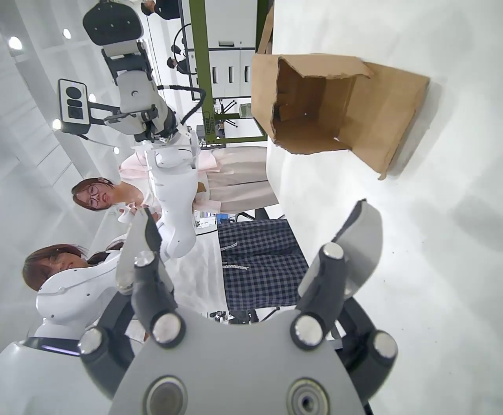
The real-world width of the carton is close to 9.0 cm.
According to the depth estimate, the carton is 18.5 cm from the camera.
